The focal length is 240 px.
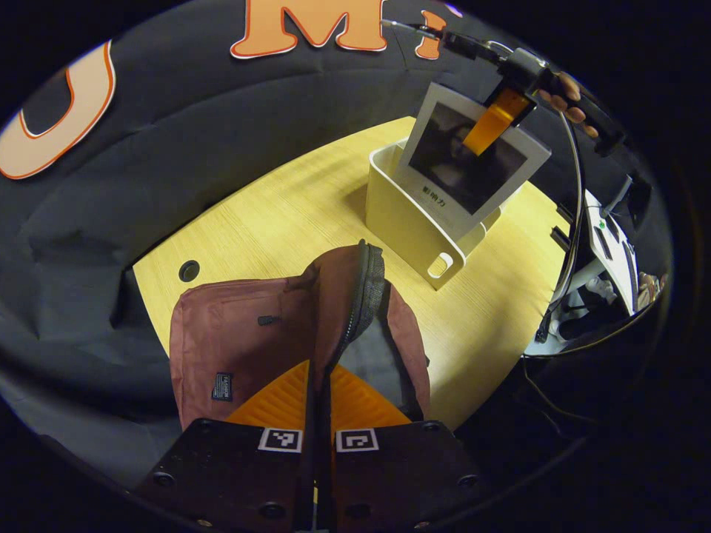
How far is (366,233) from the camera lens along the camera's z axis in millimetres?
473

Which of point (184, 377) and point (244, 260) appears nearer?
point (184, 377)

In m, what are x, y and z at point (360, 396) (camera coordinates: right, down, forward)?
(0.005, 0.071, 0.099)

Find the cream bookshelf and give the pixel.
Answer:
[409,222]

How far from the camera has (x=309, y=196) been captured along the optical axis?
0.504 meters

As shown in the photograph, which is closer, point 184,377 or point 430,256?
point 184,377

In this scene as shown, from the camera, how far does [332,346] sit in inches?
5.35

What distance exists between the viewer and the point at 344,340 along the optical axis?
0.136 m

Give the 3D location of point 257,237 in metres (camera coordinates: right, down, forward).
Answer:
(-0.198, -0.068, 0.451)

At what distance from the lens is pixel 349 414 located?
0.083 m

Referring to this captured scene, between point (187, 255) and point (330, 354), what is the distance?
45.6 cm

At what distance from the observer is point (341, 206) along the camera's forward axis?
0.497 m

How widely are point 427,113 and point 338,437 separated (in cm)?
36.3

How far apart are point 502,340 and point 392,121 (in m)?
0.770

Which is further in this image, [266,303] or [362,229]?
[362,229]

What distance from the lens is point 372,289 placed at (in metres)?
0.153

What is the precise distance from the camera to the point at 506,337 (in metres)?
0.406

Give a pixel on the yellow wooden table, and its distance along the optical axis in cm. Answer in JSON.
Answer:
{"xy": [284, 214], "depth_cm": 48.0}

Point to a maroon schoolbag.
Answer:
(232, 333)

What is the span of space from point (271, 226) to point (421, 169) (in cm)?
31.9
